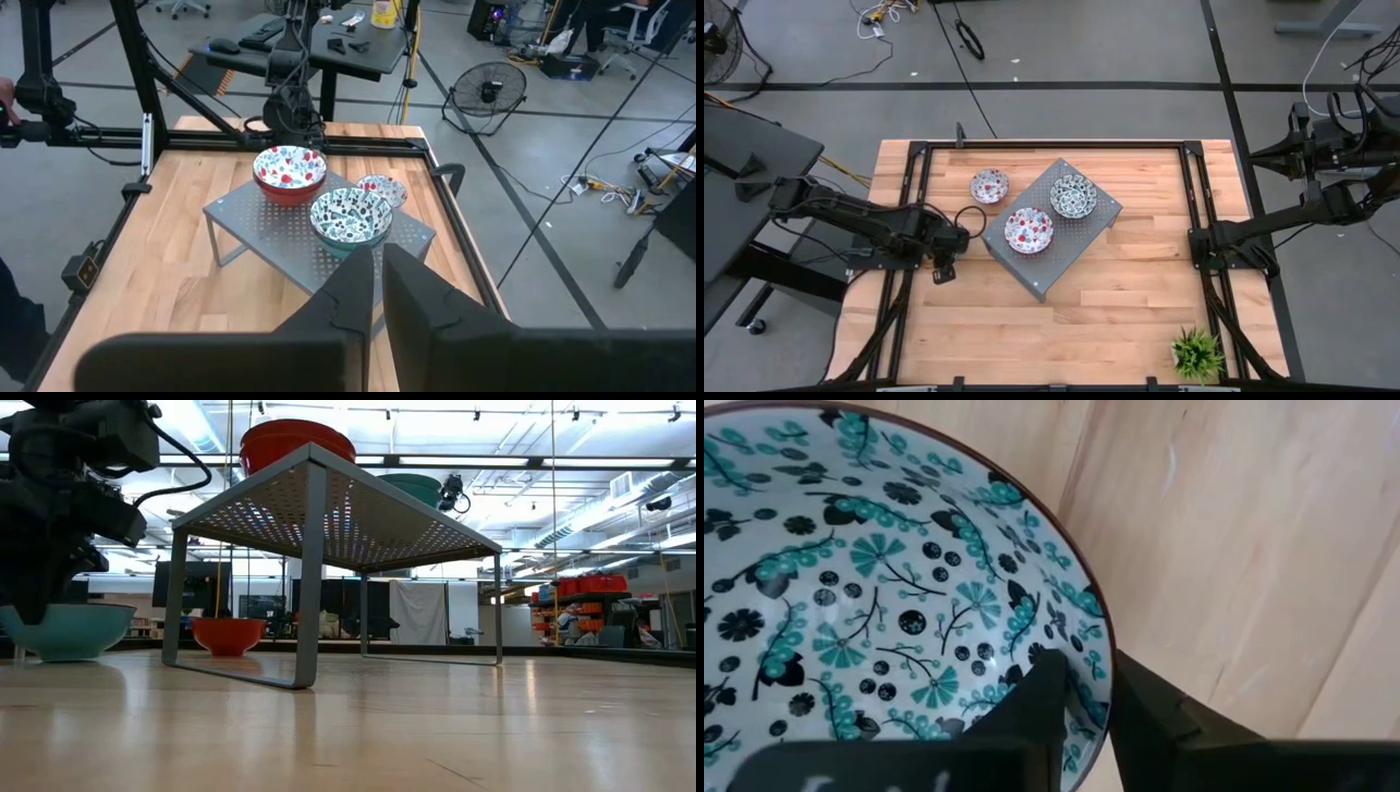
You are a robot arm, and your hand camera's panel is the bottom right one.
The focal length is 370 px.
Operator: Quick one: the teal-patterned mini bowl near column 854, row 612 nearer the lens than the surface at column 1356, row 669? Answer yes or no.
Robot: Yes
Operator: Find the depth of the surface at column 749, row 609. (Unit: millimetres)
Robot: Somewhere near 109 millimetres.
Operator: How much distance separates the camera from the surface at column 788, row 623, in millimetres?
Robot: Maybe 115 millimetres.
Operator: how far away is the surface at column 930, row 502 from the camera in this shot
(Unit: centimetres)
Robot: The depth is 10.1 centimetres.
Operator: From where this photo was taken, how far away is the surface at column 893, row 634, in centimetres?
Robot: Approximately 12.5 centimetres.
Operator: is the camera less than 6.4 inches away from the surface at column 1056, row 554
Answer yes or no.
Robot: Yes
